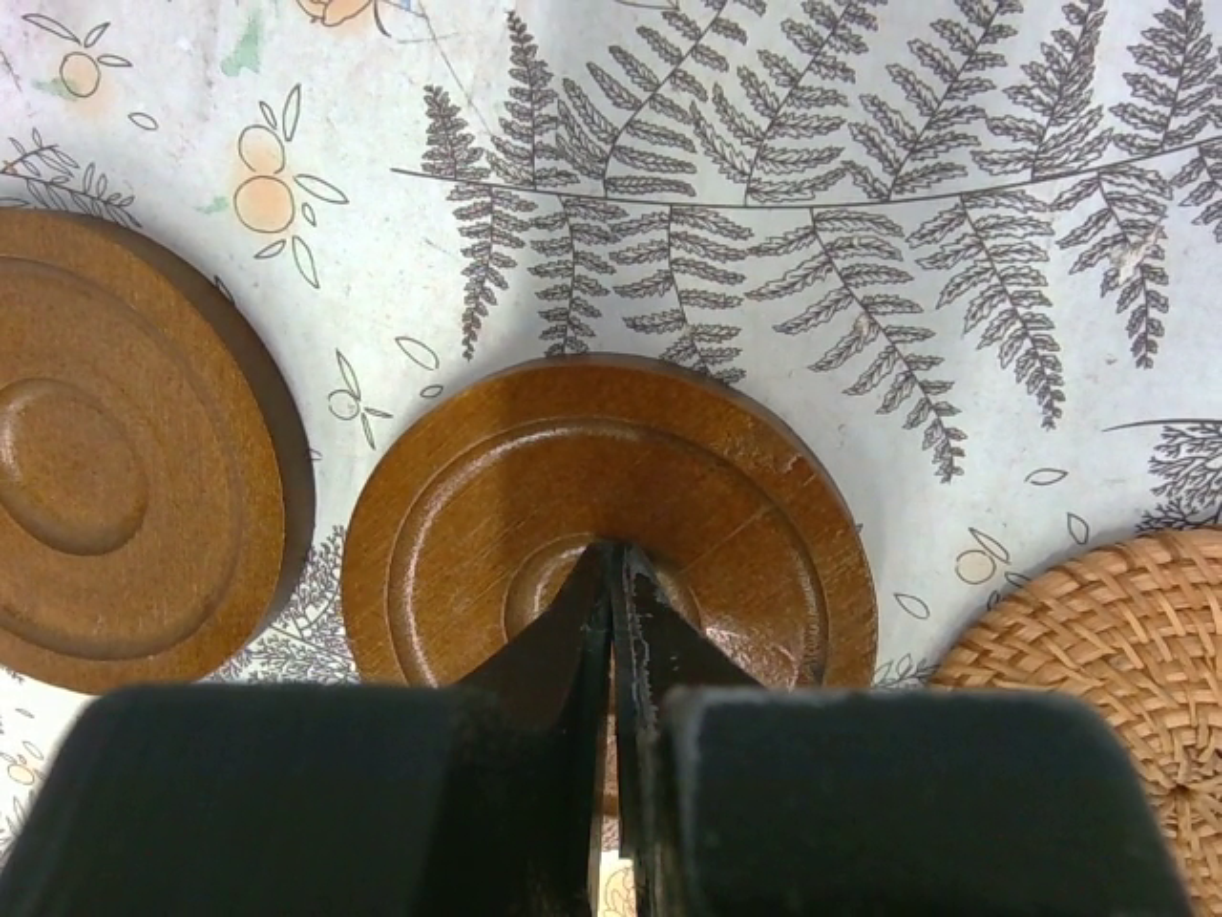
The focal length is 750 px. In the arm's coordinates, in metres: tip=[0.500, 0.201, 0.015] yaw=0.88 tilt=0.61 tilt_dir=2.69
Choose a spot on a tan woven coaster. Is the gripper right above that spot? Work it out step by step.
Tan woven coaster: pixel (1117, 629)
Spot straight below the gripper: (619, 548)
Error right in the picture ≈ 0.096 m
Error up in the picture ≈ -0.009 m
Picture right, in the arm's axes = (cos(yaw), sin(yaw)) = (cos(0.88), sin(0.88)) = (0.637, 0.771)
Picture up, in the arm's axes = (-sin(yaw), cos(yaw)) = (-0.771, 0.637)
Move = error right × picture right + error up × picture up = 0.096 × (0.637, 0.771) + (-0.009) × (-0.771, 0.637) = (0.068, 0.068) m
Goal = tip + move = (0.500, 0.201) + (0.068, 0.068) = (0.568, 0.269) m
Distance to move = √(0.068² + 0.068²) = 0.096 m
Lined up (within 0.02 m)? 0.096 ≥ 0.02, so no
